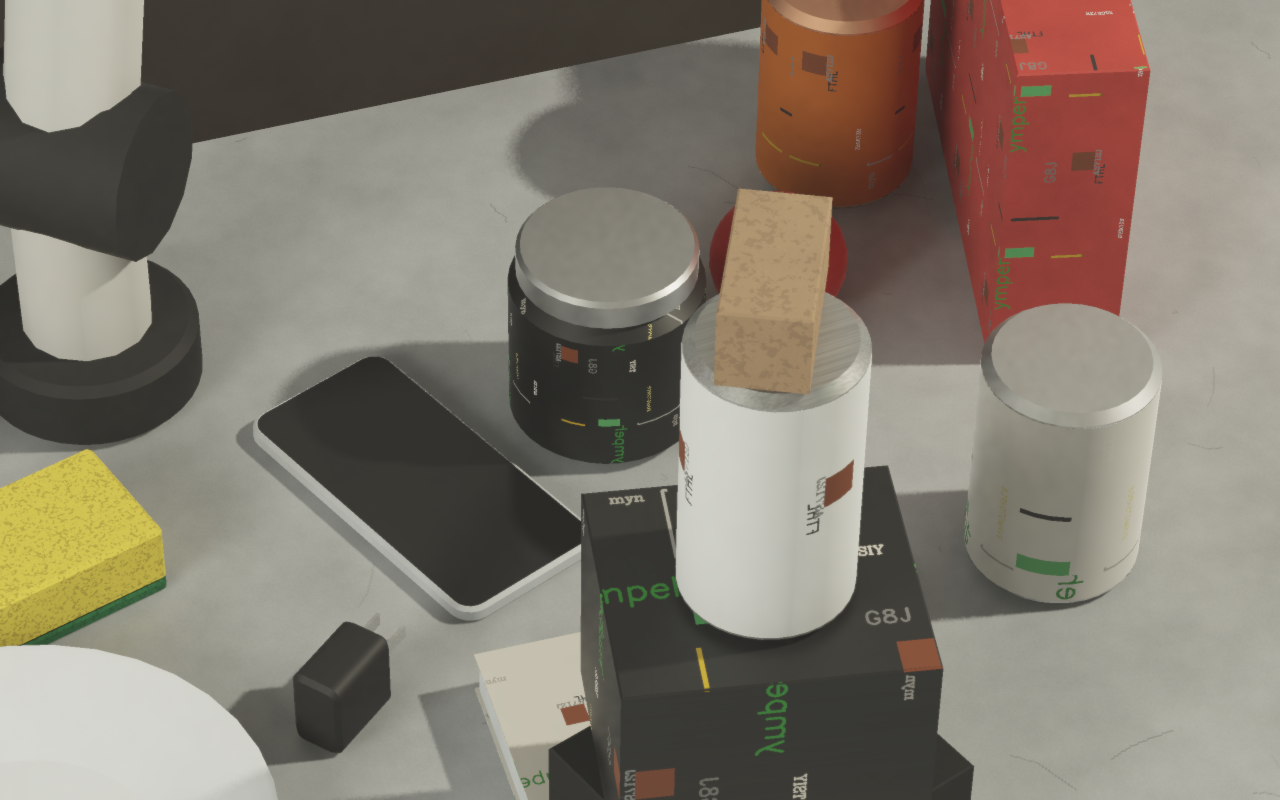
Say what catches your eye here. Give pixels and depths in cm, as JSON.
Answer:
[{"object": "can", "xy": [1061, 452], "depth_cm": 162.9}]

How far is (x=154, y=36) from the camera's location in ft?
7.383

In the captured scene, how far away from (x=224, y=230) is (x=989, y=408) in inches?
16.07

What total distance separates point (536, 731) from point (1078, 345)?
0.893ft

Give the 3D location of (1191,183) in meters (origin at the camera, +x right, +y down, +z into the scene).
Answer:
(0.259, -0.102, 1.895)

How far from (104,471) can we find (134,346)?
7.8cm

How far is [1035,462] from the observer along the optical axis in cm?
163.7

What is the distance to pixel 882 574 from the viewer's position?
1484 mm

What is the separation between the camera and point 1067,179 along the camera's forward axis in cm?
173.1

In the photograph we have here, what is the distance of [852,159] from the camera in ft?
6.081

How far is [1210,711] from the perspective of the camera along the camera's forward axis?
1651 mm

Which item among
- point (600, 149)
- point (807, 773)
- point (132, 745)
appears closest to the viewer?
point (807, 773)

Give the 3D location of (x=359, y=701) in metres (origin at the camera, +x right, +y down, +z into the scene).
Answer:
(-0.113, 0.121, 1.620)

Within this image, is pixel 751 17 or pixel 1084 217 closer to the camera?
pixel 1084 217

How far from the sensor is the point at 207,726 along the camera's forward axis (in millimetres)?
1610

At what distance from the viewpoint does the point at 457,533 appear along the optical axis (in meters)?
1.708

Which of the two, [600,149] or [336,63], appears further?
[336,63]

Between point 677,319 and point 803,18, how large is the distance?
17.9cm
